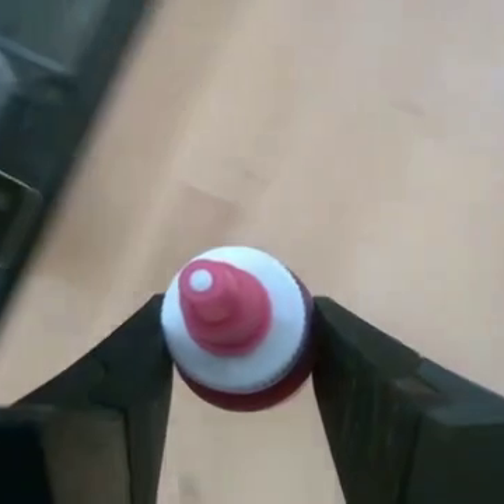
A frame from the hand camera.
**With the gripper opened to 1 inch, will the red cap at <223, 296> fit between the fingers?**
yes

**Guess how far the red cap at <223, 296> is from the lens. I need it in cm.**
Roughly 7.3 centimetres from the viewpoint.

